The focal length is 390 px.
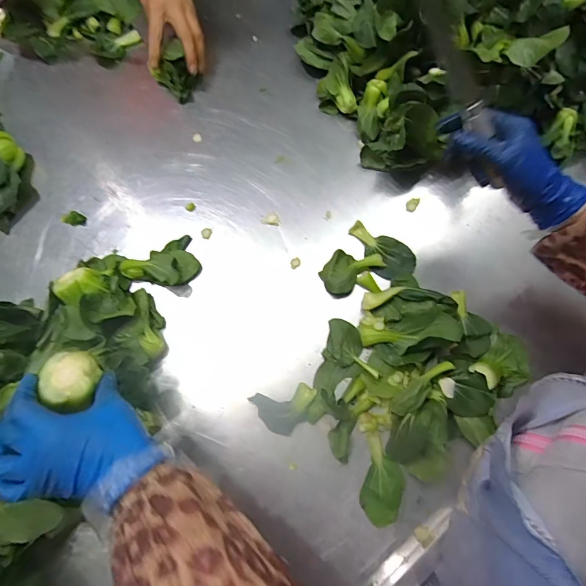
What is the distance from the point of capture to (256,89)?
62.5cm

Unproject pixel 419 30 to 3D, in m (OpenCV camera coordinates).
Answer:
(0.170, -0.352, 0.491)

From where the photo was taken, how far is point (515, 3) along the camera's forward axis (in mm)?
467

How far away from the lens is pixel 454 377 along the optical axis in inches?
18.09

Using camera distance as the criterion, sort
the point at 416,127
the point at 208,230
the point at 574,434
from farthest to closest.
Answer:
the point at 208,230 → the point at 416,127 → the point at 574,434

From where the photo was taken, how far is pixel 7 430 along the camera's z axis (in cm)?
33.9

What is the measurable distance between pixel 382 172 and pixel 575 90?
286mm

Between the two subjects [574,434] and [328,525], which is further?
[328,525]

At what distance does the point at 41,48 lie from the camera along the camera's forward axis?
0.642 m

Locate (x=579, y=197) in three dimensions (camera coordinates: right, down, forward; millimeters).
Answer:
(270, -90, 345)

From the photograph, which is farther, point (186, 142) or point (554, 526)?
point (186, 142)

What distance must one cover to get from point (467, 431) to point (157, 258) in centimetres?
43.6

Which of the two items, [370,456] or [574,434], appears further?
[370,456]

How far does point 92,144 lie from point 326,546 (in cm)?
62.7

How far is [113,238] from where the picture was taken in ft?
1.851

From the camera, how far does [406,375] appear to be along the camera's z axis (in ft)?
1.555

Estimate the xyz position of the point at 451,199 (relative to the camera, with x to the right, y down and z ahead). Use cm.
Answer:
(22.8, -13.4, 53.8)

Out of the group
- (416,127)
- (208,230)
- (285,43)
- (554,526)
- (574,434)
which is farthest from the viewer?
(285,43)

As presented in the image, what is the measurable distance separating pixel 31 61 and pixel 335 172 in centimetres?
53.7

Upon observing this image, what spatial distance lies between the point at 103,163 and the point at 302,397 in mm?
450

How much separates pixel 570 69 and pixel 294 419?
0.585 m

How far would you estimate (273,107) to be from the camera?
0.614 metres

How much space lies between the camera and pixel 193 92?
619 mm
